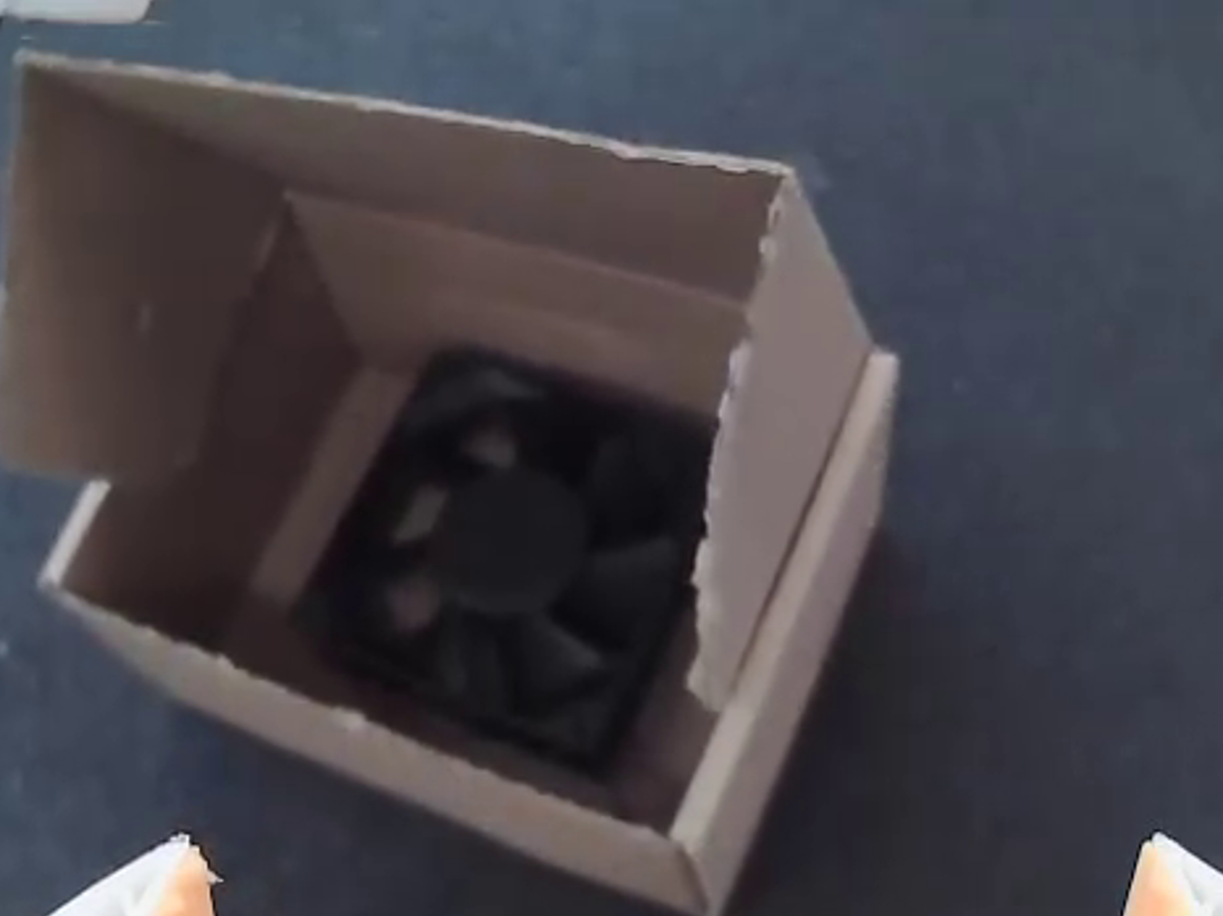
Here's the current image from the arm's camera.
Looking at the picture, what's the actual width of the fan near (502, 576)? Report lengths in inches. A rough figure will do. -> Close to 4 inches.
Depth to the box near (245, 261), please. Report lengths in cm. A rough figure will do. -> The depth is 35 centimetres.
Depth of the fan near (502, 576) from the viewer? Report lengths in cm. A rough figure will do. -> Around 38 centimetres.
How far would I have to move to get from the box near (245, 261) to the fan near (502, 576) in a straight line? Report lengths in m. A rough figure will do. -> Just about 0.11 metres.
